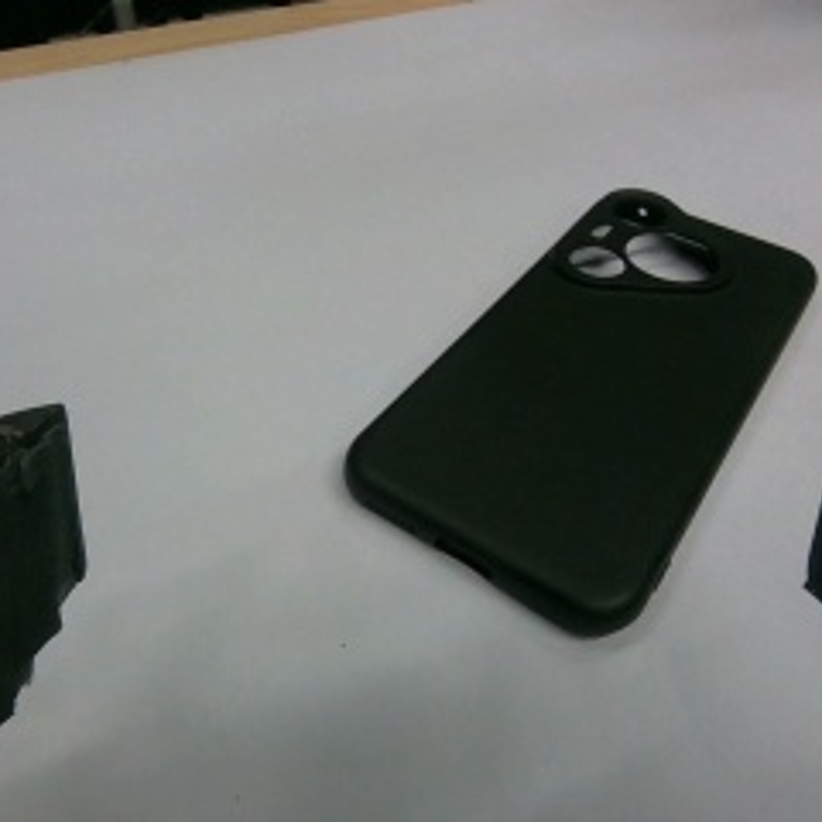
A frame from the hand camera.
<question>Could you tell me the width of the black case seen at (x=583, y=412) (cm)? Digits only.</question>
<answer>7.6</answer>
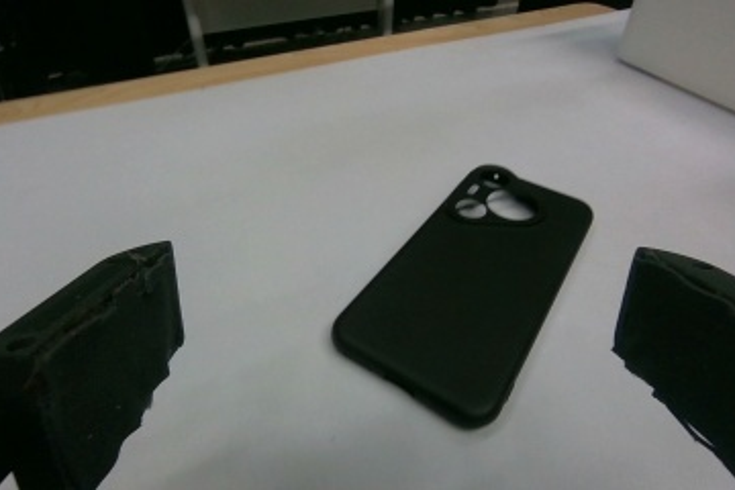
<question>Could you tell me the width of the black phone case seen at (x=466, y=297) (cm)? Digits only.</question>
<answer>7.4</answer>
